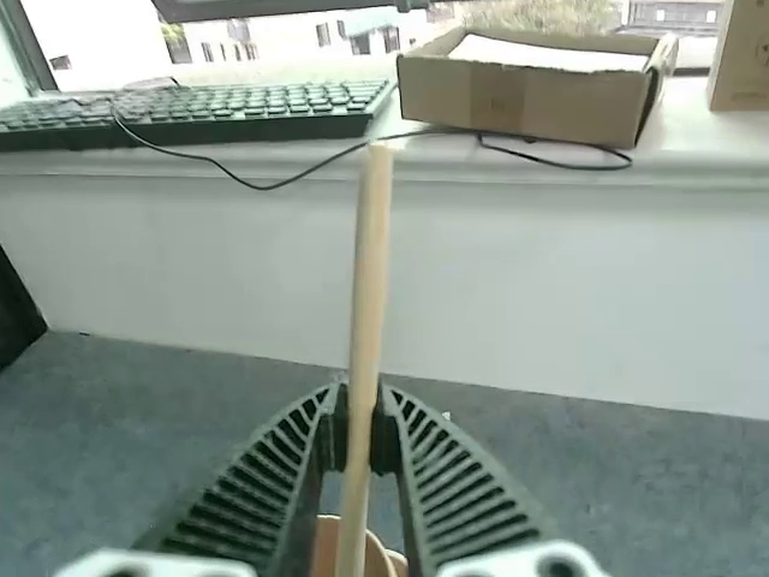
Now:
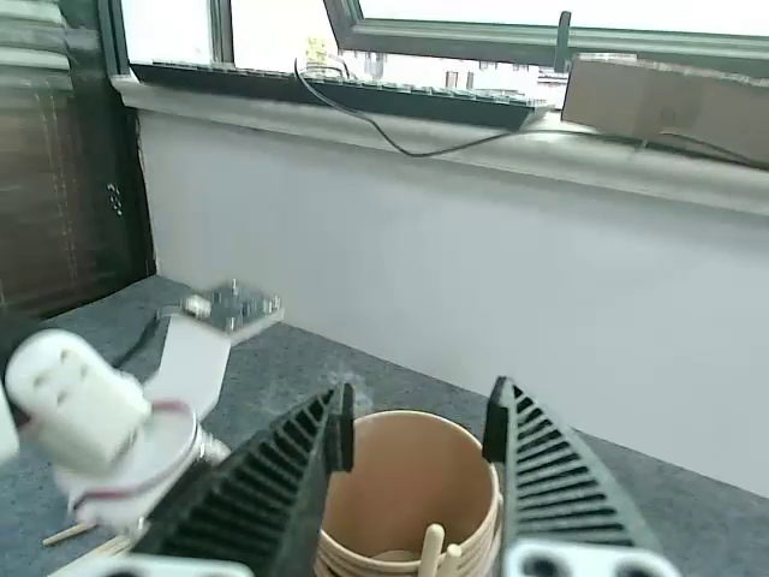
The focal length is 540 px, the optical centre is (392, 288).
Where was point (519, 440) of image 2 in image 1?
on the gripper
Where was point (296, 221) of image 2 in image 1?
[173, 259]
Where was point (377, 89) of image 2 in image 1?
[210, 120]
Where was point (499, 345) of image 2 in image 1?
[405, 336]
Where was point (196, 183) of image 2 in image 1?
[55, 240]
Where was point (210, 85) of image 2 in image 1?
[31, 143]
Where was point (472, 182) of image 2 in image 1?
[335, 195]
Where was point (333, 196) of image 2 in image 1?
[202, 229]
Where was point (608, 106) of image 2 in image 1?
[441, 103]
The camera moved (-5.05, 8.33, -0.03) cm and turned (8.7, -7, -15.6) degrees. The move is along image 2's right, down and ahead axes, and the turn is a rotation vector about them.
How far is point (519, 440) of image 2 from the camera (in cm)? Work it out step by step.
Match in image 1: it moves with the camera, so can't triangulate
Estimated depth ≈ 9.9 cm
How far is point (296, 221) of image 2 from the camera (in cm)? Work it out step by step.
Match in image 1: (173, 259)
Lens distortion: small
Without the rotation = (173, 259) rotated by (-8.7, 7, 15.6) degrees = (251, 293)
Parallax in y = 293 - 221 = 72 px
Pixels from centre = 293 - 288 = 5 px
Depth = (focal length · move down - pixels from centre · move ahead) / parallax = (540 · 8.33 - 5 · (-0.03)) / 72 = (4498.2 - (-0.15)) / 72 = 4498.35 / 72 = 62.5 cm
